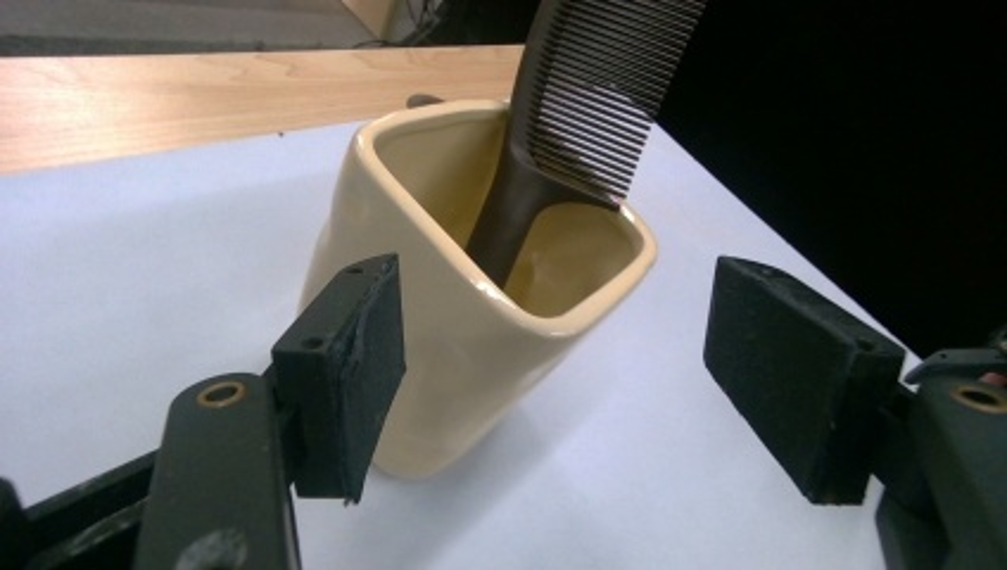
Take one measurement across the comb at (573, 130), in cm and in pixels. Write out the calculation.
Physical size ≈ 4.6 cm
Opposite edges: (512, 104), (637, 157)
Size in the image = √((637 − 512)² + (157 − 104)²) = 136 px
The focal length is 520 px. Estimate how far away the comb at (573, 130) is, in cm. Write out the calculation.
Distance = focal length × physical size ÷ size in the image = 520 × 4.6 ÷ 136 = 17.6 cm
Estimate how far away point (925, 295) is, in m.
1.01
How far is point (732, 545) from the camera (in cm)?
25.4
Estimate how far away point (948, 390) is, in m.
0.07
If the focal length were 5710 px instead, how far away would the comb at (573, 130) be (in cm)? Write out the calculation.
Distance = focal length × physical size ÷ size in the image = 5710 × 4.6 ÷ 136 = 193.1 cm
